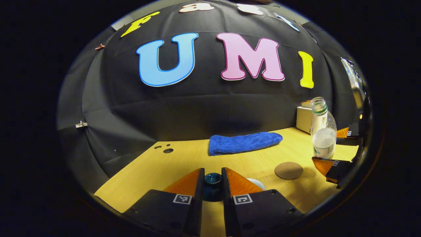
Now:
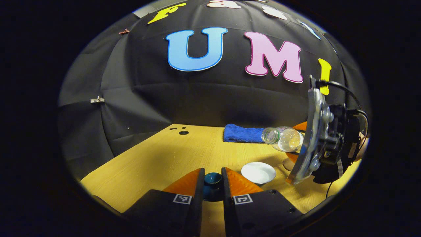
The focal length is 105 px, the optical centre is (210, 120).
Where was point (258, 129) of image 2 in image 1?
[245, 136]
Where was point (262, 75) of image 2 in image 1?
[241, 79]
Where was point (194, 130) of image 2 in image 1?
[179, 146]
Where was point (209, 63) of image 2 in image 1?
[181, 74]
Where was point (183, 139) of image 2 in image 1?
[169, 156]
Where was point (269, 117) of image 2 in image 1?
[255, 122]
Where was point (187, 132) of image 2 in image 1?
[172, 149]
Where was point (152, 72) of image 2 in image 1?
[127, 91]
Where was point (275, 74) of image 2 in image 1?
[254, 76]
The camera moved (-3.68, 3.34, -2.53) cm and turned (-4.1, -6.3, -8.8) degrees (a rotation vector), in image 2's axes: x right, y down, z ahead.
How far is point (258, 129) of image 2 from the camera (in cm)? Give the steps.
Match in image 1: (245, 136)
Lens distortion: small
Corrected for the turn = (245, 136) rotated by (4.1, 6.3, 8.8) degrees = (255, 135)
Disparity in y = 135 - 129 = 6 px, too small to triangulate
Depth ≈ 55.2 cm
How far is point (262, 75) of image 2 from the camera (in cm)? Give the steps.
Match in image 1: (241, 79)
Lens distortion: too large to triangulate
Depth ≈ 43.4 cm
